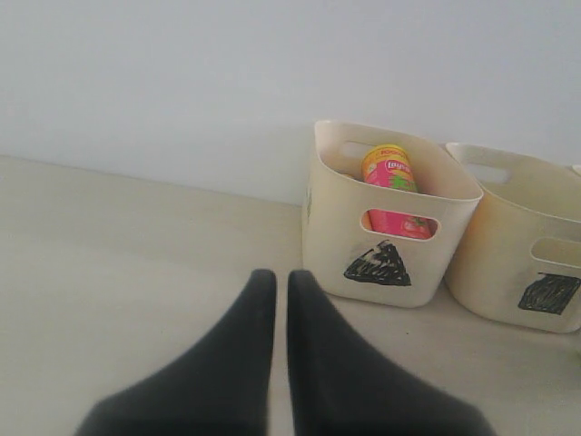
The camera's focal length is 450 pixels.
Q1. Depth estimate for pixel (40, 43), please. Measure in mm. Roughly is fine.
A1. 591 millimeters.

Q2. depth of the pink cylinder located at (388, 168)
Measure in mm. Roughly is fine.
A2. 588 millimeters.

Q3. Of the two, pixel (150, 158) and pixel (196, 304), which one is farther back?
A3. Pixel (150, 158).

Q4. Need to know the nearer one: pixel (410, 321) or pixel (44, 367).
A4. Pixel (44, 367).

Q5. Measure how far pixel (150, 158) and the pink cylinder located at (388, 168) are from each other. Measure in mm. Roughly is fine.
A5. 345 millimeters.

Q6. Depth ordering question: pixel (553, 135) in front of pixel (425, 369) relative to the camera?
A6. Nope.

